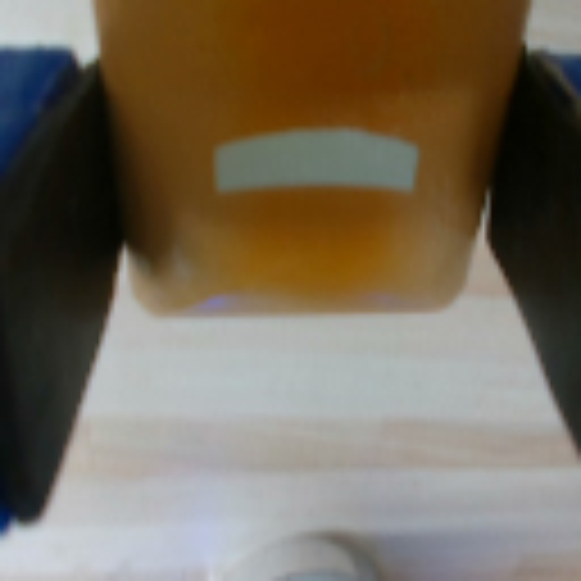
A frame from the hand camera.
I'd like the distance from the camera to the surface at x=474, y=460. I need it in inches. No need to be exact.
Estimated at 14in.

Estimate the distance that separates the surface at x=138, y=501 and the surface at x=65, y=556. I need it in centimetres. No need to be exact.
~6cm

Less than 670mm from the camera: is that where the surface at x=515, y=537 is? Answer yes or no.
Yes

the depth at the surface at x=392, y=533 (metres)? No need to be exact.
I'd say 0.39m.

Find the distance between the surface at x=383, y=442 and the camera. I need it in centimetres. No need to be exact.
Looks like 34cm.

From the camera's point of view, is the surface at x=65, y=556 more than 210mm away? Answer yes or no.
Yes

